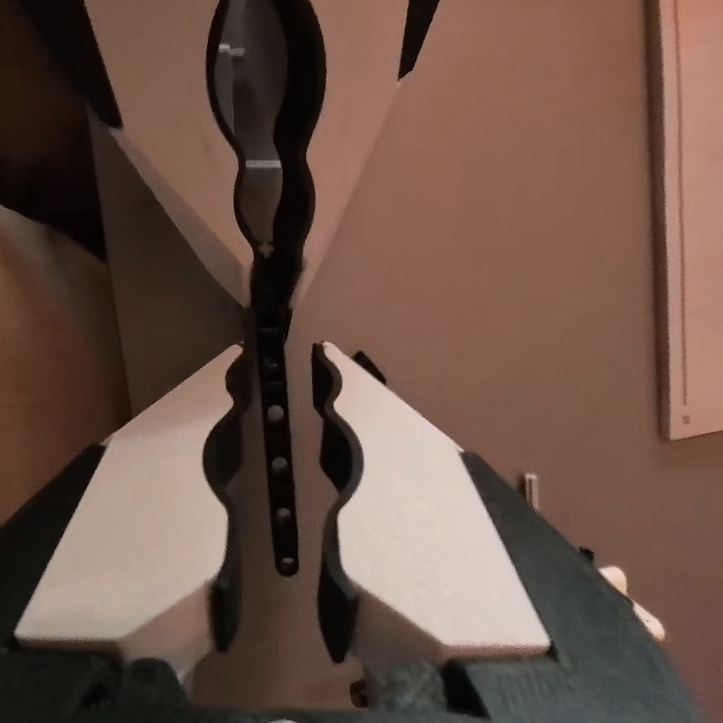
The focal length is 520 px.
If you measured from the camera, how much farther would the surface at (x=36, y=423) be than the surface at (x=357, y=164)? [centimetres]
6.9 cm.
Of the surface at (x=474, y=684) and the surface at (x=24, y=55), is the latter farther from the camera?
Yes.
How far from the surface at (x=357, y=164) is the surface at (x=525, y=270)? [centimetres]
9.6 cm.
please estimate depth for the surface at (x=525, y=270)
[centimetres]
20.3 cm.
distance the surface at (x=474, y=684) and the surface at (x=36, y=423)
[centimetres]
20.2 cm.
